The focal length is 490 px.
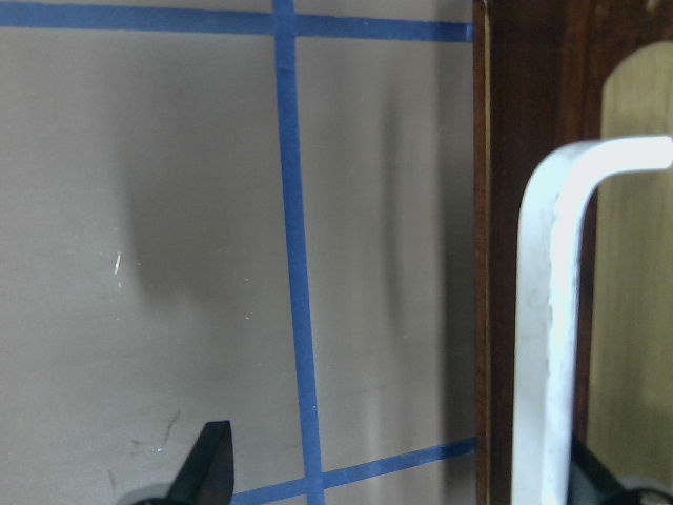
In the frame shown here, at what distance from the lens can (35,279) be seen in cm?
21.6

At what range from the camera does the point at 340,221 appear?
256 millimetres

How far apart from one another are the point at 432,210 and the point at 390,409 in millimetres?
117

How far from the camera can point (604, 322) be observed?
0.18 meters

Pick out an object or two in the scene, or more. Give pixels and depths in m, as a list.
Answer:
- pale handle [547,316]: 0.138 m

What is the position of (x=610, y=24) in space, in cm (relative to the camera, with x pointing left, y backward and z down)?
(-10.1, -18.1, -8.6)

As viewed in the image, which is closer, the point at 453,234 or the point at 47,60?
the point at 47,60

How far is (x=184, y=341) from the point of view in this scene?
9.48 inches

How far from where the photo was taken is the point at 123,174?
0.725 ft

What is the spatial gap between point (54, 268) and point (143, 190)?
5.2cm

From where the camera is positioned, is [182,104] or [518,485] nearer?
[518,485]

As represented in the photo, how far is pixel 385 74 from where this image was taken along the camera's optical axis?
25.2 cm

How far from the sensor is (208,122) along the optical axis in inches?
9.02

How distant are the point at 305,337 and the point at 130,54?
0.519 ft

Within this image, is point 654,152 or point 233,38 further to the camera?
point 233,38

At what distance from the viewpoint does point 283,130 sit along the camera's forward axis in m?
0.24

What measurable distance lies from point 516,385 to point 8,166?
21.7 cm

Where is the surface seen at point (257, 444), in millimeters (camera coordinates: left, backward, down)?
(44, -260, 101)
